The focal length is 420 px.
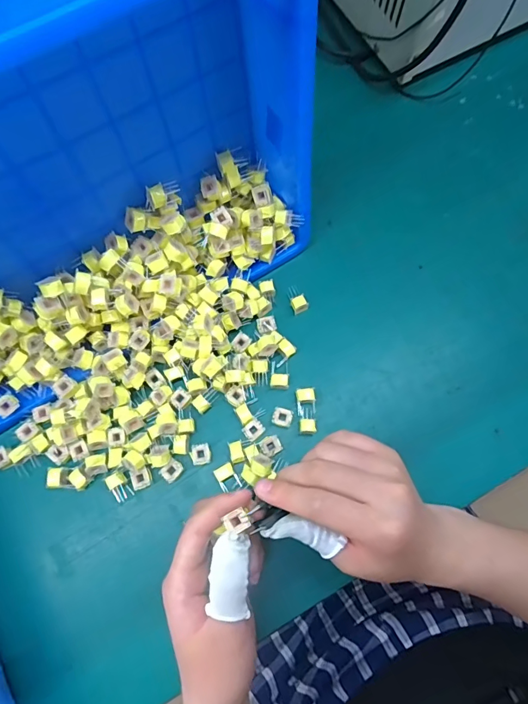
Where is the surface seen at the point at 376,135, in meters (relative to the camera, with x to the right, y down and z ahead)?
(0.127, -0.244, 0.468)

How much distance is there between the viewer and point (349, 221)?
1.440 ft

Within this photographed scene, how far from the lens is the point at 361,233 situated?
437 millimetres

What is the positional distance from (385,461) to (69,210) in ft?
0.925

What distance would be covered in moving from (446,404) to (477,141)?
0.971 ft

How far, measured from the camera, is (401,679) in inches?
14.19

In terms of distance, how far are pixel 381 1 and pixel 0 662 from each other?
0.678 meters

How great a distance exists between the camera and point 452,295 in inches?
15.70

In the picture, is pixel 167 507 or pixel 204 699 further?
pixel 167 507

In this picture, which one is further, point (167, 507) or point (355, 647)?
point (355, 647)

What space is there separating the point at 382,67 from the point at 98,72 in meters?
0.358

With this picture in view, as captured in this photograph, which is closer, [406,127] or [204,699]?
[204,699]

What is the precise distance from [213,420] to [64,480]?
127 mm

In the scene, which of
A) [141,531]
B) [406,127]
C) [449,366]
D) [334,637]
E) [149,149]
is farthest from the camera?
[406,127]

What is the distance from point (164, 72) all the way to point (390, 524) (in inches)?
12.15

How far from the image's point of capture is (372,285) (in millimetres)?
414

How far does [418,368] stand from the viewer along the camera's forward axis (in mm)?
369

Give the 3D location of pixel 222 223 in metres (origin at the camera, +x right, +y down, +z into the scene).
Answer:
(-0.034, -0.107, 0.346)

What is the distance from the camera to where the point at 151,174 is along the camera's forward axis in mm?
310

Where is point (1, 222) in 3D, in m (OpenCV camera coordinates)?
(-0.176, -0.087, 0.278)

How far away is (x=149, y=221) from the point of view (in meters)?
0.327

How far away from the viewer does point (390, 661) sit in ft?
1.211

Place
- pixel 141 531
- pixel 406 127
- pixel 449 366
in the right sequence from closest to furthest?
pixel 141 531 < pixel 449 366 < pixel 406 127
